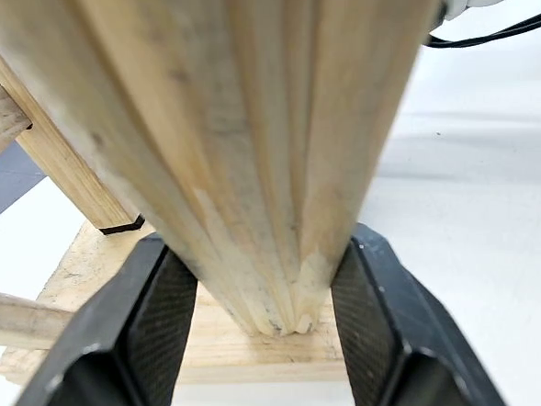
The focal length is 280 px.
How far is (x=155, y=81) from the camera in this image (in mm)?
38

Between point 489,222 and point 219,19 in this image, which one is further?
point 489,222

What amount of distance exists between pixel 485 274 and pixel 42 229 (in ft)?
1.188

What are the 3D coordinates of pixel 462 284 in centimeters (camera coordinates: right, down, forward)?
(10.5, 4.5, 15.2)

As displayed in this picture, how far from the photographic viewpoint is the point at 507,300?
0.141 metres

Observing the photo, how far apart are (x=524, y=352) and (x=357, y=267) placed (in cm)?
12.5

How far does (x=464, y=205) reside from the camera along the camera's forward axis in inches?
7.34

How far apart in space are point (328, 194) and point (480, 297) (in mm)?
143

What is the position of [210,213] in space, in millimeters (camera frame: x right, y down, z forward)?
(-12, 2, 56)

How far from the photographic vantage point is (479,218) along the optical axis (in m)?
0.178

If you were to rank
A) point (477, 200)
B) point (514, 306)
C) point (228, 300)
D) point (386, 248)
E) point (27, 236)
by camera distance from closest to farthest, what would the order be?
1. point (386, 248)
2. point (228, 300)
3. point (514, 306)
4. point (477, 200)
5. point (27, 236)

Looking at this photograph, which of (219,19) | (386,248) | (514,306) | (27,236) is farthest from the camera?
(27,236)

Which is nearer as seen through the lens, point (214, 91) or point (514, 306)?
point (214, 91)

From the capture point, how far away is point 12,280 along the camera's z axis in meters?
0.232

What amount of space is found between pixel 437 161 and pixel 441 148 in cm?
1.6

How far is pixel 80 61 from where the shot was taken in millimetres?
36

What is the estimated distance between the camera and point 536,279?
0.475 feet

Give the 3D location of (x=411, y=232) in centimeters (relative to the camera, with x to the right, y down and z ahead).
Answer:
(9.2, 1.9, 18.0)

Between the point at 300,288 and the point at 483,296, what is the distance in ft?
0.405

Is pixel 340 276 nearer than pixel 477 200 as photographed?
Yes

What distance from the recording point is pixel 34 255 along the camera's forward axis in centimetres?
24.8

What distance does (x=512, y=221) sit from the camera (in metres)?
0.171

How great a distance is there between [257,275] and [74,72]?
5.6cm
